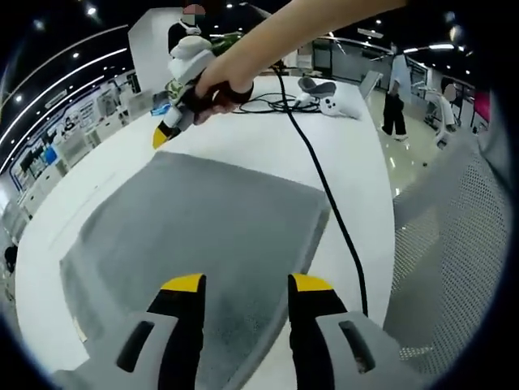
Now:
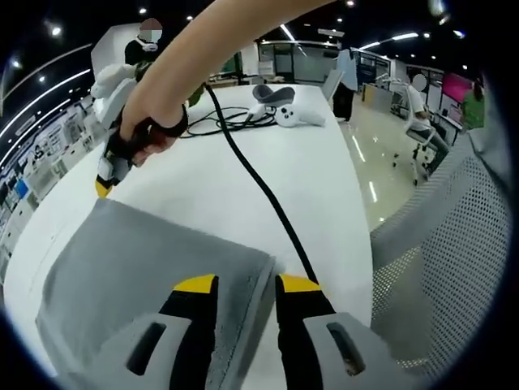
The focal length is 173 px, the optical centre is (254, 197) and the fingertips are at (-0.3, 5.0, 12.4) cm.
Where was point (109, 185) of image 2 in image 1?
[169, 134]
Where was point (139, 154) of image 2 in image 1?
[207, 111]
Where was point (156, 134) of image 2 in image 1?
[222, 98]
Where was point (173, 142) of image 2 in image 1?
[234, 108]
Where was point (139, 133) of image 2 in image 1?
[210, 94]
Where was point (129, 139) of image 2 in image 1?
[202, 96]
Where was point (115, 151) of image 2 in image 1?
[187, 103]
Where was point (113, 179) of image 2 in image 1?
[176, 128]
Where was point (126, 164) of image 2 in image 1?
[192, 117]
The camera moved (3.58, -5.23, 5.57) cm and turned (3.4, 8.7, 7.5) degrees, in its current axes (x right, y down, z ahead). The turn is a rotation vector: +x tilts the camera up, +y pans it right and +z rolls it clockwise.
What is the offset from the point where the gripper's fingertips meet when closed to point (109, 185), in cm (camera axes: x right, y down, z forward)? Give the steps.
Same point in image 1: (169, 134)
Lens distortion: too large to triangulate
Depth ≈ 18.7 cm
Right of the camera ≈ -21.2 cm
Down from the camera ≈ -1.8 cm
Offset = (right, down, depth) - fingertips = (-21.2, -1.8, 18.7) - (-0.3, 5.0, 12.4) = (-20.9, -6.8, 6.3) cm
Between the fingers? no
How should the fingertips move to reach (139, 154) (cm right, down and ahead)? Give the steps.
Same point in image 1: (207, 111)
Lens distortion: too large to triangulate
Depth ≈ 17.9 cm
Right of the camera ≈ -14.6 cm
Down from the camera ≈ -5.4 cm
Offset = (right, down, depth) - fingertips = (-14.6, -5.4, 17.9) - (-0.3, 5.0, 12.4) = (-14.3, -10.4, 5.5) cm
Between the fingers? no
